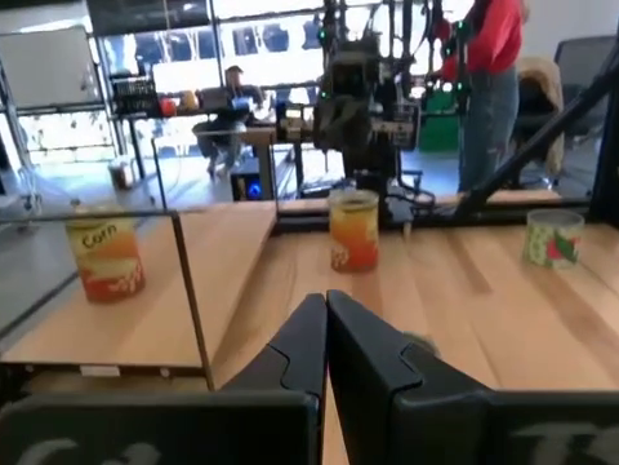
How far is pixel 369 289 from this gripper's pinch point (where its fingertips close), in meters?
0.432

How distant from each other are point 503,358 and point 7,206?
386.4 centimetres

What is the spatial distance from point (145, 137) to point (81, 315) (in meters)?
3.661

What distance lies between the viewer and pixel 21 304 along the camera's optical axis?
83.14 inches

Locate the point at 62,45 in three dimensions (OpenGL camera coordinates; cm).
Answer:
(-205.5, 155.1, -333.6)

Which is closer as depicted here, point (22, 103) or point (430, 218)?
point (430, 218)

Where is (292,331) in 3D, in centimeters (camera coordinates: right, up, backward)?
(-0.3, -1.9, -8.0)

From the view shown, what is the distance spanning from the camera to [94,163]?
13.319ft

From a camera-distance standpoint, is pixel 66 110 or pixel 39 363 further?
pixel 66 110

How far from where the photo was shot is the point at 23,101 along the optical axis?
11.447ft

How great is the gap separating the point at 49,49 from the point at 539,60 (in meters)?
3.797

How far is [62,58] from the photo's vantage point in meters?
3.372

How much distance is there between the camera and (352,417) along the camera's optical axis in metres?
0.079

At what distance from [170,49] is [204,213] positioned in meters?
3.386

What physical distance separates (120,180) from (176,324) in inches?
142.69

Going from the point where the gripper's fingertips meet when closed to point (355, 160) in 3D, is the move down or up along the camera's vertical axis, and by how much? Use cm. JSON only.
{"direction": "up", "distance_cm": 13.2}

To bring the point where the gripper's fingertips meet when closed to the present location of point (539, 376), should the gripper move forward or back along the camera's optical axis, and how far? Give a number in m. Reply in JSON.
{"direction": "forward", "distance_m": 0.266}

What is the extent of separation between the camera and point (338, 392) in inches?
3.54

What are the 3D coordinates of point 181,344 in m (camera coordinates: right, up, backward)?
(-0.117, -0.101, -0.370)

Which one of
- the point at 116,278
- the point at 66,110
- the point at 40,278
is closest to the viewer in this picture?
the point at 116,278

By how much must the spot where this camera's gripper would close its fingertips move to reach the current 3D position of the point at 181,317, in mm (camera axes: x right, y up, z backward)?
(-133, -65, -303)

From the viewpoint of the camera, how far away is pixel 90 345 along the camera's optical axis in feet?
1.216

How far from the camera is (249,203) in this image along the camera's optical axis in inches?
32.30

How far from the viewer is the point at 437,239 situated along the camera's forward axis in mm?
659

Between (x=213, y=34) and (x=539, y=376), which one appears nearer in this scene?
(x=539, y=376)

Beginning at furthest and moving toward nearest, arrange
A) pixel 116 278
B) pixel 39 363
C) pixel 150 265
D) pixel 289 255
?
pixel 289 255
pixel 150 265
pixel 116 278
pixel 39 363

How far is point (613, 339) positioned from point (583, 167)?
3750mm
